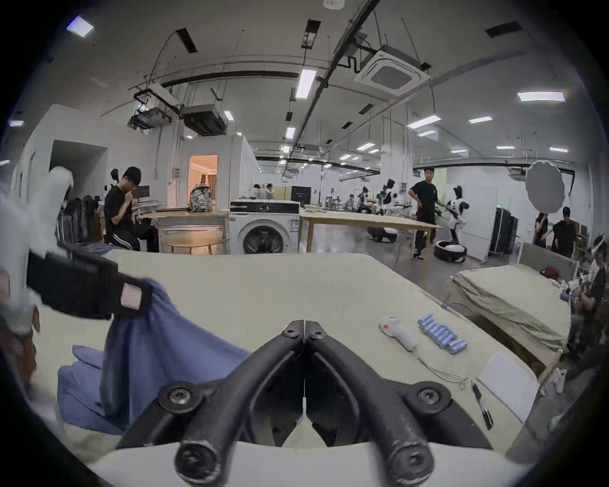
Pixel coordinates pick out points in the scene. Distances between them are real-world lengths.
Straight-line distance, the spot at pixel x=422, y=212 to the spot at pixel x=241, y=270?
about 3.16 m
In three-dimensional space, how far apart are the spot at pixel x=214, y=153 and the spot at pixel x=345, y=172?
about 5.85 m
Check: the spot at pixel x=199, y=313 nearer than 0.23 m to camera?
nope
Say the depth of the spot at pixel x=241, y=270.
about 0.76 m
